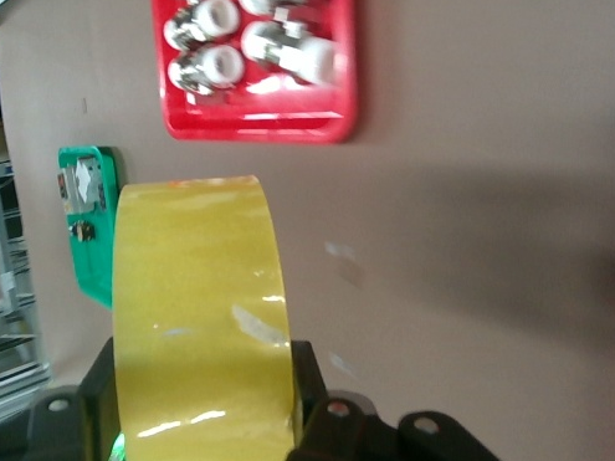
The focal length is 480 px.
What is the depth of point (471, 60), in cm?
35.5
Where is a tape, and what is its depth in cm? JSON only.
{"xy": [201, 324], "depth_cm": 13.3}
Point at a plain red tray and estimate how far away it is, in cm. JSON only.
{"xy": [268, 107], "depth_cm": 53.1}
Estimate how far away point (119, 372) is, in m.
0.131
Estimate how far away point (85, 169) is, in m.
0.929
